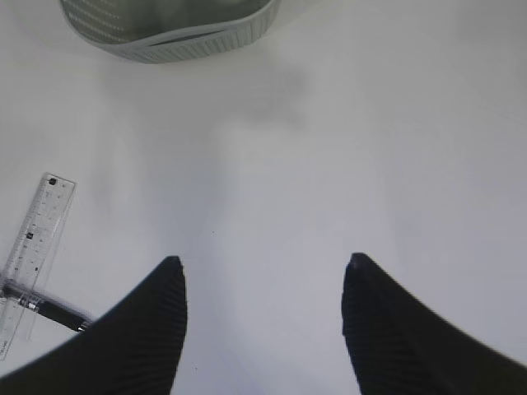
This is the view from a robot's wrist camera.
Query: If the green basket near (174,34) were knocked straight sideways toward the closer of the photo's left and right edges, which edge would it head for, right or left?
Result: left
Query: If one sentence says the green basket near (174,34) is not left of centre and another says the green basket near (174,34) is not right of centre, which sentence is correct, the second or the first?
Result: the second
